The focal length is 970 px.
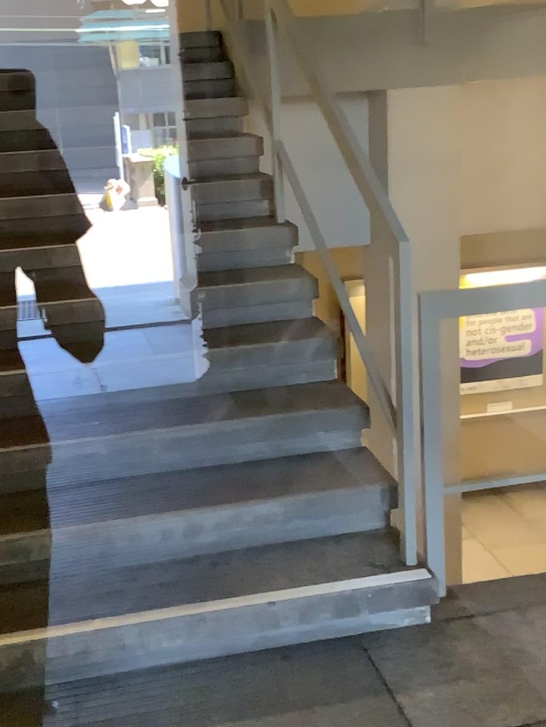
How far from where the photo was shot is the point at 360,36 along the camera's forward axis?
4686mm

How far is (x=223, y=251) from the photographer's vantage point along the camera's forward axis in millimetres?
3873

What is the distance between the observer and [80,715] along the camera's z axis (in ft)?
8.21

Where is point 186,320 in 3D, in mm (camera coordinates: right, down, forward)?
(-324, -160, 3621)

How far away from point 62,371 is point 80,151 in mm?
1438

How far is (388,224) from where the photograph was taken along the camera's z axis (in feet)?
8.88

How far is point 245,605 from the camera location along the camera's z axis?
2.74 m

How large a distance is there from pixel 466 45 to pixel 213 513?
3.04 m

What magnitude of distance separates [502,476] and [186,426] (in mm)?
1019

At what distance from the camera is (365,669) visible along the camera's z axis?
2.67 m

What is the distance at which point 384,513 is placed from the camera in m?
3.09

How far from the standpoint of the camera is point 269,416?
3.29 meters

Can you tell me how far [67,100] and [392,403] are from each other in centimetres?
256

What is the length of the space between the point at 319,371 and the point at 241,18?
190 centimetres

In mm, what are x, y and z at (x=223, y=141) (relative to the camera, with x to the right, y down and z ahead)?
(-225, -1002, 4349)

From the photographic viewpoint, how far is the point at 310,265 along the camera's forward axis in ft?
11.8

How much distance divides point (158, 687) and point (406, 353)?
116cm

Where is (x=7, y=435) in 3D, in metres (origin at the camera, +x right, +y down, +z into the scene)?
(-0.40, 0.11, 1.45)
